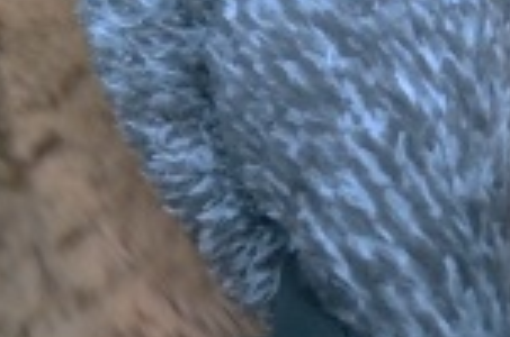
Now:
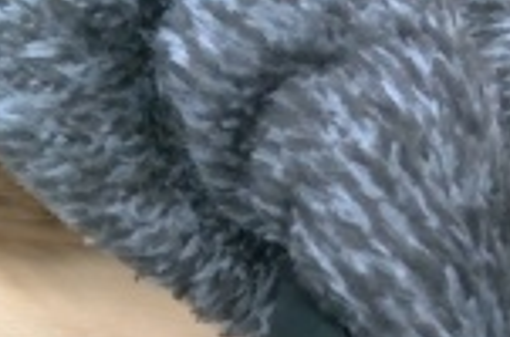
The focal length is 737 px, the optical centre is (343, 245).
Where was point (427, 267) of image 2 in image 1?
moved
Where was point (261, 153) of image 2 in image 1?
moved
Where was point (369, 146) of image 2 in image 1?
moved
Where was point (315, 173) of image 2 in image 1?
moved
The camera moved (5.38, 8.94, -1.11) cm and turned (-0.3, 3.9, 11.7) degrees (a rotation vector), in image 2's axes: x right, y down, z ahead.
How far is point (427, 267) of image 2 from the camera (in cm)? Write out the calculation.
In image 1: it moved, so can't triangulate
Depth ≈ 8.1 cm
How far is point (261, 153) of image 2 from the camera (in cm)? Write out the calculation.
In image 1: it moved, so can't triangulate
Depth ≈ 9.1 cm
